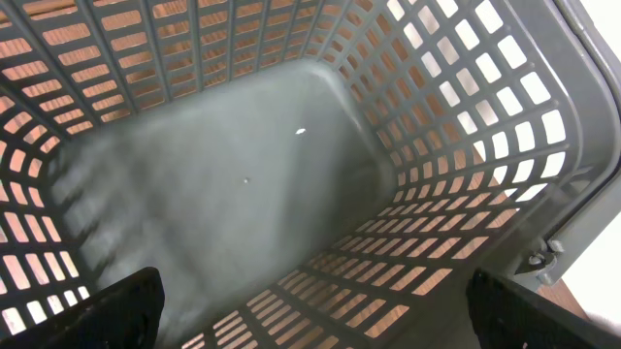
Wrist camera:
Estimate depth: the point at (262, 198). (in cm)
35.5 centimeters
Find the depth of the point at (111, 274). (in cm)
29.4 centimeters
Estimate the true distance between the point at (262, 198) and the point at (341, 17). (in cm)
21.8 centimeters
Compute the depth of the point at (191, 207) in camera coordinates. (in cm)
33.0 centimeters
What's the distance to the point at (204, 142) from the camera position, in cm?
34.9 centimeters
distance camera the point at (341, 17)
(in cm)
34.5 centimeters
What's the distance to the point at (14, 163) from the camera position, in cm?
27.1 centimeters
